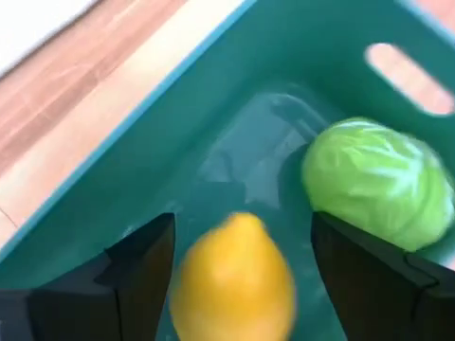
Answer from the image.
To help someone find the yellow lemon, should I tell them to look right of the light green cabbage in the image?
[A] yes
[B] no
B

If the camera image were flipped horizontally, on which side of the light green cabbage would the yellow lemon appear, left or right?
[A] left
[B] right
B

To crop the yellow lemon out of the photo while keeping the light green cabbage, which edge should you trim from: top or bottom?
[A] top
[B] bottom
B

